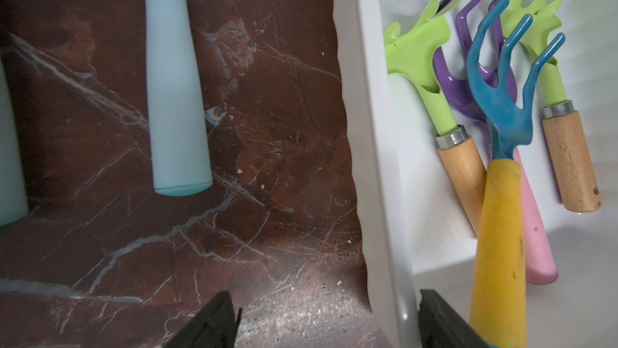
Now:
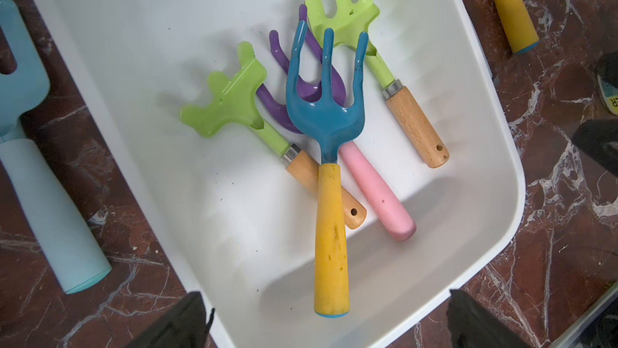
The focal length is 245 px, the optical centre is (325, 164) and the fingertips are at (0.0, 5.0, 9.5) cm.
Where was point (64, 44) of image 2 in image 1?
out of view
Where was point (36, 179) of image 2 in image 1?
[176, 32]
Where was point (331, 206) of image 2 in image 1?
[515, 211]
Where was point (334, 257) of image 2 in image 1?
[519, 277]
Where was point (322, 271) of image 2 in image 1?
[500, 290]
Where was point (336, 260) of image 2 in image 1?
[521, 282]
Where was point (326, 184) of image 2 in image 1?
[508, 183]
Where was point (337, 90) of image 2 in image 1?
[510, 86]
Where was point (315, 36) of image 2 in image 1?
[501, 20]
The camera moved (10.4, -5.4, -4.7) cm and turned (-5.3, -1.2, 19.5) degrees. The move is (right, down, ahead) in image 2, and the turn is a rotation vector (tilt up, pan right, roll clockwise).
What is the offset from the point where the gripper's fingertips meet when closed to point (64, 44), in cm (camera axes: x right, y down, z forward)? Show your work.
Match in image 1: out of view, so can't triangulate
Depth by eye ≈ 12.3 cm
Right of the camera ≈ -13.2 cm
Down from the camera ≈ -5.7 cm
Offset = (right, down, depth) - fingertips = (-13.2, -5.7, 12.3) - (0.0, 5.0, 9.5) = (-13.2, -10.7, 2.8) cm
Is that point where the fingertips would close? no
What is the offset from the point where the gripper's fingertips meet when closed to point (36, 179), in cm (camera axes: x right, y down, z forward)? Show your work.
Match in image 1: (176, 32)
Lens distortion: small
With the camera's turn undone = (176, 32) rotated by (5.3, 1.2, -19.5) degrees = (136, 64)
Disparity in y = 64 - 179 = -115 px
Pixels from centre = 64 - 164 = -100 px
Depth = (focal length · move down - pixels from centre · move ahead) / disparity = (245 · (-5.4) - (-100) · (-4.7)) / (-115) = (-1323 - 470) / (-115) = -1793 / (-115) = 15.6 cm
Right of the camera ≈ -18.5 cm
Down from the camera ≈ 0.8 cm
Offset = (right, down, depth) - fingertips = (-18.5, 0.8, 15.6) - (0.0, 5.0, 9.5) = (-18.5, -4.2, 6.1) cm
Is that point where the fingertips would close? no
